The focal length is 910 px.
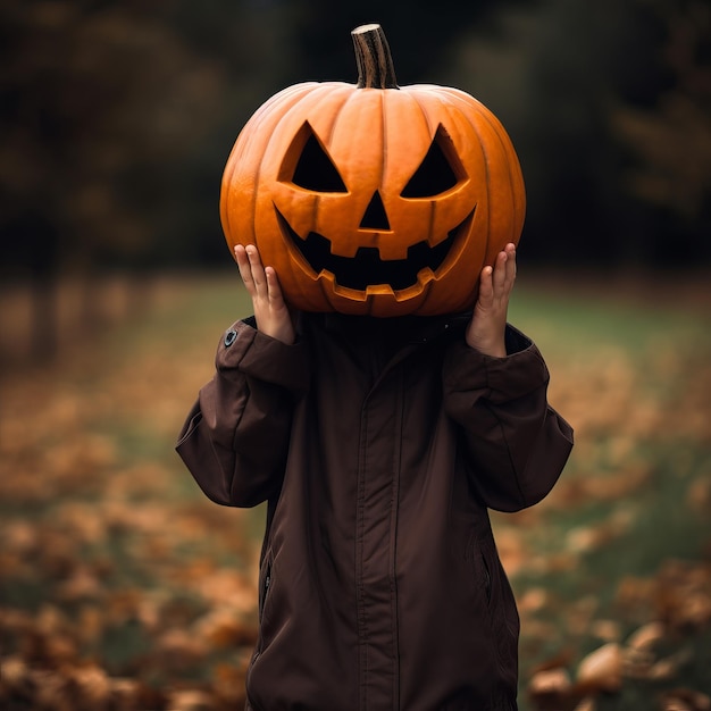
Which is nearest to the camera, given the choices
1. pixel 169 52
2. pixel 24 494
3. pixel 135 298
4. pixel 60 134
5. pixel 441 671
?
pixel 441 671

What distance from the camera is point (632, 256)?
84.8ft

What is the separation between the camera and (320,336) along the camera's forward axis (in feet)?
8.30

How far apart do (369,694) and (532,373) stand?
89 cm

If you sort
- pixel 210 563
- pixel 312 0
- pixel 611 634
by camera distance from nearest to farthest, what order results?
pixel 611 634 < pixel 210 563 < pixel 312 0

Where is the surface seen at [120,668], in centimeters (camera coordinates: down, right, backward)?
(130, -97, -378)

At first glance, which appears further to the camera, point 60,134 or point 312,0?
point 312,0

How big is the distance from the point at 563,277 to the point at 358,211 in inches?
1047

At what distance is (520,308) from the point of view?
69.9 feet

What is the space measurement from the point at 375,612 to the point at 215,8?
147 feet

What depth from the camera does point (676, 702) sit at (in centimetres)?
323

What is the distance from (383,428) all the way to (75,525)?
4039mm

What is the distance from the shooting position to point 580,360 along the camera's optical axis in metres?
12.5

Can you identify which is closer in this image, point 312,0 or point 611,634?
point 611,634

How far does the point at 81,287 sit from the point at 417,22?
55.5ft

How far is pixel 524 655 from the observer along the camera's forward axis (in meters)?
3.93

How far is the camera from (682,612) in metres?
3.99

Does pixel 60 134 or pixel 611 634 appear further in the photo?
pixel 60 134

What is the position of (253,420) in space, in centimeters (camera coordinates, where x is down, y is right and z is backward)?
(17, -26, -235)

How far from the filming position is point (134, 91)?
1356 centimetres

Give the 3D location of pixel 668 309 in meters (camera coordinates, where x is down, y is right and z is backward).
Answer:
(-0.99, 6.75, -19.64)

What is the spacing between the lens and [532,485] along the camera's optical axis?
7.82 feet

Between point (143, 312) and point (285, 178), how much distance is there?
22.3 meters
